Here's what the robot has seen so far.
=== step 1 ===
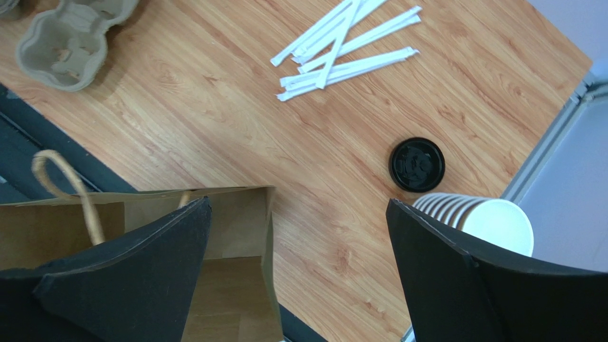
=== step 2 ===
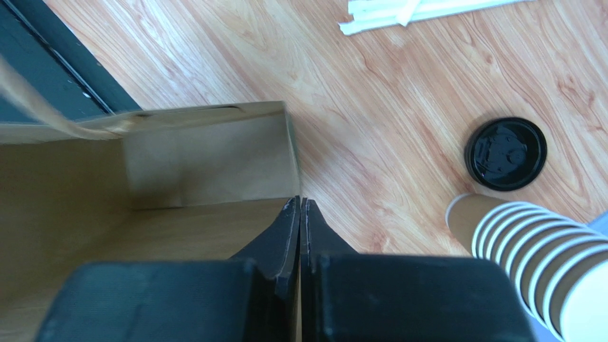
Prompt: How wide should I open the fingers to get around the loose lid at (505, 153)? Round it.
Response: about 10 cm

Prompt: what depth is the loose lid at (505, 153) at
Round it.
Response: about 38 cm

